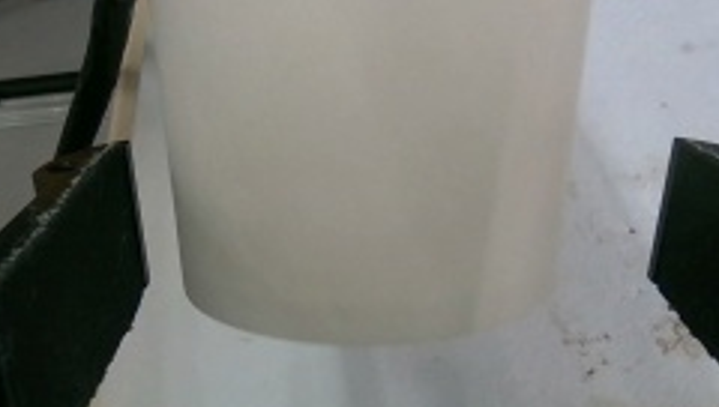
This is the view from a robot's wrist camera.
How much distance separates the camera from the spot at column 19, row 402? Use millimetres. 69 mm.
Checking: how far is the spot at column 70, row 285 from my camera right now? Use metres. 0.082 m.
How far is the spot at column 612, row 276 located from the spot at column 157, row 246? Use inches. 6.2 in.
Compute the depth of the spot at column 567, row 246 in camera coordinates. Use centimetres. 22.0 cm.
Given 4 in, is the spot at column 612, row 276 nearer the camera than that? No.
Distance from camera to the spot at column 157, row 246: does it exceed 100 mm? Yes.
